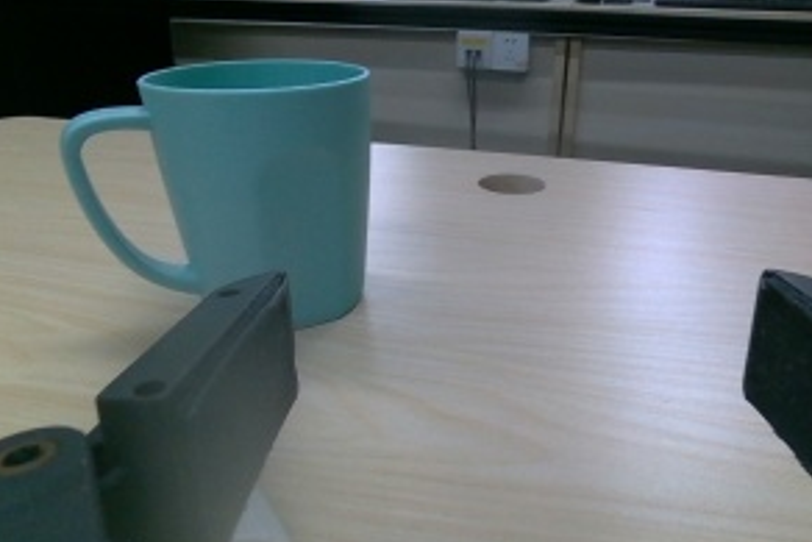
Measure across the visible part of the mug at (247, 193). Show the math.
Physical size ≈ 10.9 cm
Edge pixels: (76, 193), (368, 193)
Size in the image = 368 - 76 = 292 px
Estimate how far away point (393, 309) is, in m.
0.274
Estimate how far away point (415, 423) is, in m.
0.204
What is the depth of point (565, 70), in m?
1.392
